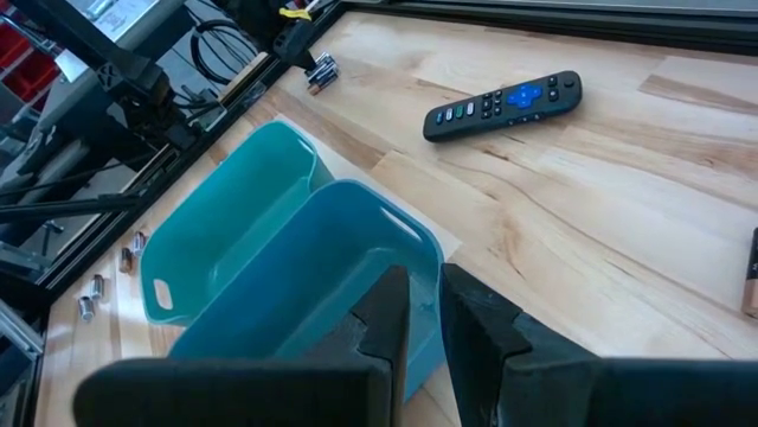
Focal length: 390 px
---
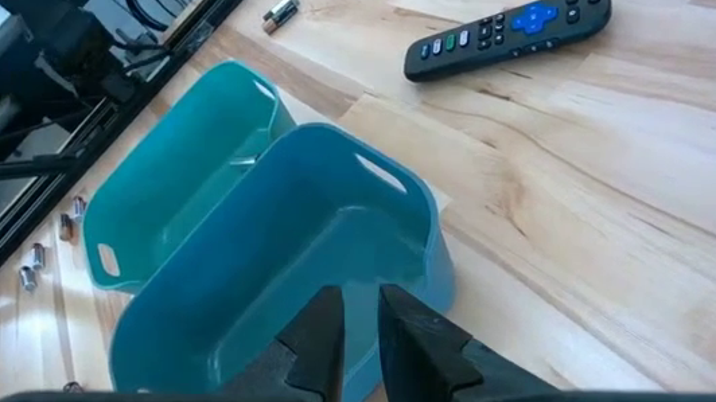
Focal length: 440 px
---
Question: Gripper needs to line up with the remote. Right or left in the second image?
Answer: right

